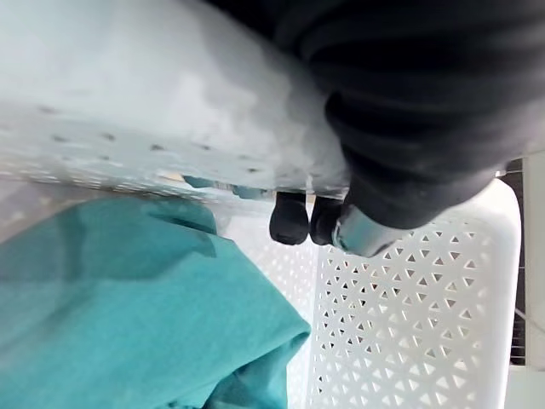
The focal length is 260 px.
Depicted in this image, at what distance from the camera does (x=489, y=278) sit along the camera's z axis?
0.15m

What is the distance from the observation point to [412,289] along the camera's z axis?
18.5cm

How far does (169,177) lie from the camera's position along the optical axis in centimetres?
10.4

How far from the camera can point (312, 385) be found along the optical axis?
0.25 meters

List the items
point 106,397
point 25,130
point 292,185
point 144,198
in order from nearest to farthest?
point 25,130 → point 292,185 → point 106,397 → point 144,198

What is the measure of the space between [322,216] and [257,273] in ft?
0.22

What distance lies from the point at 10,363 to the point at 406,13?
0.17 m

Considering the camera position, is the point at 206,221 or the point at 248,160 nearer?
the point at 248,160

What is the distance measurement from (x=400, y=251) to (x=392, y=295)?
0.111 ft

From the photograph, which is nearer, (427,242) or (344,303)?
(427,242)

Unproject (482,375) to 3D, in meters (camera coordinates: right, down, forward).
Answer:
(0.121, 0.097, 0.152)

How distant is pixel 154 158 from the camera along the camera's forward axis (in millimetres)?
69

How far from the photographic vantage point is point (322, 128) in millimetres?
59

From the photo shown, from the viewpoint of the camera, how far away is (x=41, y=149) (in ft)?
0.23

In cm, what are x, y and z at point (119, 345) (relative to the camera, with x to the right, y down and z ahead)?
(-7.5, 6.2, 12.0)

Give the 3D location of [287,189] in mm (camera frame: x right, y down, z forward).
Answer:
(3, -10, 109)

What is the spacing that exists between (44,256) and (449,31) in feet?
0.53

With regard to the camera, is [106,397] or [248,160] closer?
[248,160]

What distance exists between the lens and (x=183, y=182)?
0.12m

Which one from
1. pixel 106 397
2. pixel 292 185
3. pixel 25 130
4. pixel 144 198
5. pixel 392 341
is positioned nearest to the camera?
pixel 25 130

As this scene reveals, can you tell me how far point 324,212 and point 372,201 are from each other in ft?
0.20

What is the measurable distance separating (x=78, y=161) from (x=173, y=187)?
0.06m

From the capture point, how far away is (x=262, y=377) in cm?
15.3
